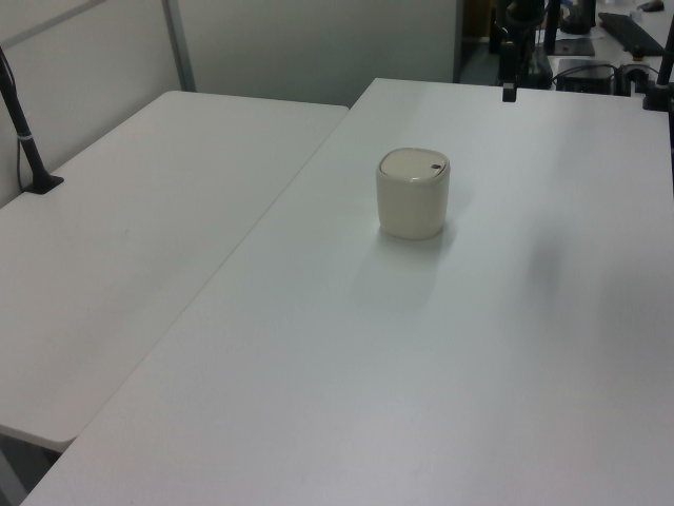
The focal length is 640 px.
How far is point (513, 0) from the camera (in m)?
0.992
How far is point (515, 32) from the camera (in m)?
1.012
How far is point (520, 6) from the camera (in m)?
0.989
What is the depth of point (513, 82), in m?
1.043
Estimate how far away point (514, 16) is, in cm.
99.9
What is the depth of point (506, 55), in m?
1.007
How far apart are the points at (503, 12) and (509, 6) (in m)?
0.013
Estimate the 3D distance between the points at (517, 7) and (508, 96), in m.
0.138
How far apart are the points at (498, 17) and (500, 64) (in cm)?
7.8
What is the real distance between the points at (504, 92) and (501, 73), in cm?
4.2
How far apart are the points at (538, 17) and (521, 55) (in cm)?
6.1
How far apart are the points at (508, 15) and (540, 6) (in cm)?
5.1
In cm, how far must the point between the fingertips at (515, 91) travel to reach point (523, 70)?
4.9
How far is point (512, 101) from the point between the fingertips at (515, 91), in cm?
4.9
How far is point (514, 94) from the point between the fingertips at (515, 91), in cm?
5.2
